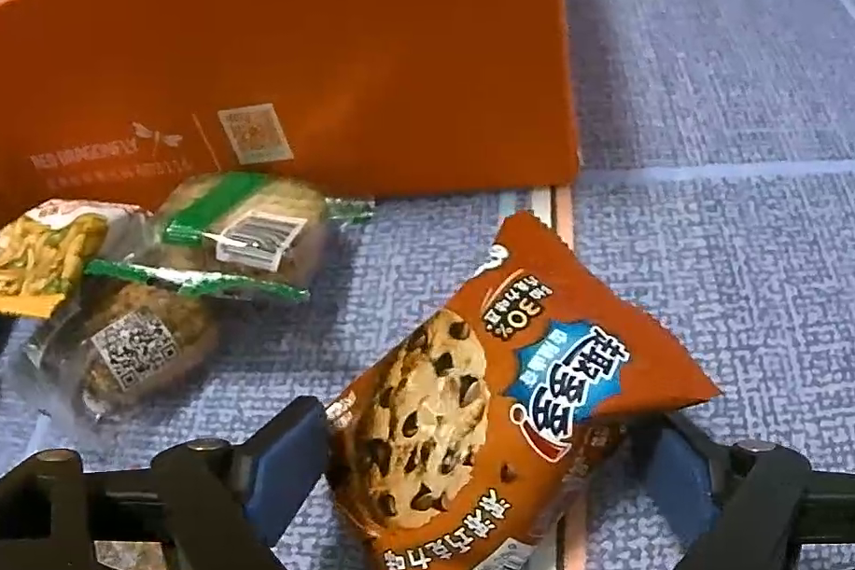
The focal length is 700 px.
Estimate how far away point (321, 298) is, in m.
0.210
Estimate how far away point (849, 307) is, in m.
0.179
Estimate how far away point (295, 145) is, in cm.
21.6
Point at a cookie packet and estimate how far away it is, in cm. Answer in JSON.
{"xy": [473, 434], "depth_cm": 11.7}
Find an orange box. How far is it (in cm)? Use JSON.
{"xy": [375, 42], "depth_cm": 18.8}
